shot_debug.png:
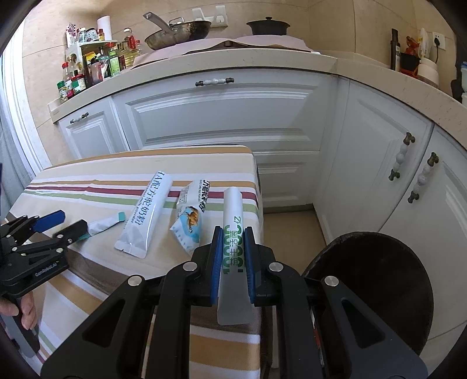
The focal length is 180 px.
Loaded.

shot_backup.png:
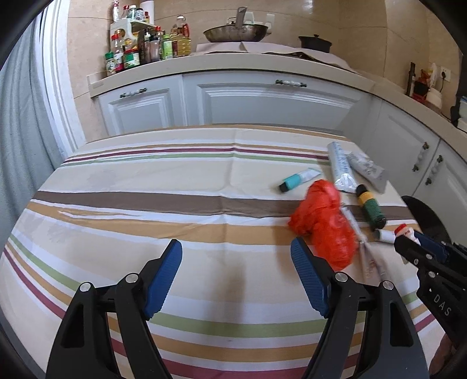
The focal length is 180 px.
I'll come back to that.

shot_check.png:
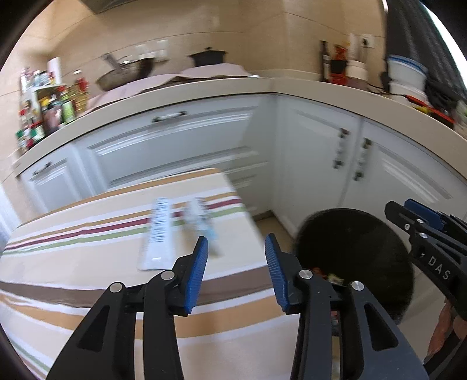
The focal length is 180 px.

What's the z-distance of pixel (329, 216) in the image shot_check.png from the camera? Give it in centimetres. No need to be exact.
34 cm

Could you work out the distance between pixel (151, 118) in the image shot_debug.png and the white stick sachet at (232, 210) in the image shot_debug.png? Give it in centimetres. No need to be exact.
60 cm

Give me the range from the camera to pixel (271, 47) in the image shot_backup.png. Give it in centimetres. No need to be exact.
51 cm

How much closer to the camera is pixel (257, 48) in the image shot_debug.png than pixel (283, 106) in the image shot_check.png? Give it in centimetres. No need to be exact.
21 cm

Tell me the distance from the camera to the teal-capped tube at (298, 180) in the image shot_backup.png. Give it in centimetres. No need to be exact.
22 cm

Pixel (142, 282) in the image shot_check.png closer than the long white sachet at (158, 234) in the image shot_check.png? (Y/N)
Y

